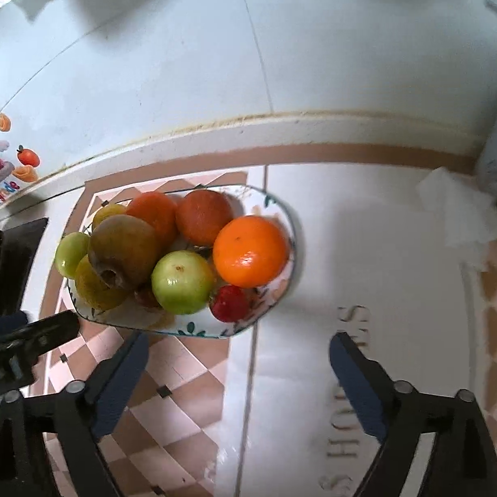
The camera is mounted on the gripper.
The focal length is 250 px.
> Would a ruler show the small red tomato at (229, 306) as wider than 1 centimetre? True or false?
True
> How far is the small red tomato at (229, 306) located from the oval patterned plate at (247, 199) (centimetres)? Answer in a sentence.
The oval patterned plate at (247, 199) lies at a distance from the small red tomato at (229, 306) of about 11 centimetres.
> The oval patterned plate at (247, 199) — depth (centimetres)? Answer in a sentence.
From the lens, the oval patterned plate at (247, 199) is about 25 centimetres away.
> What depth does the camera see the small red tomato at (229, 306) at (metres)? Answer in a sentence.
Relative to the camera, the small red tomato at (229, 306) sits at a depth of 0.19 metres.
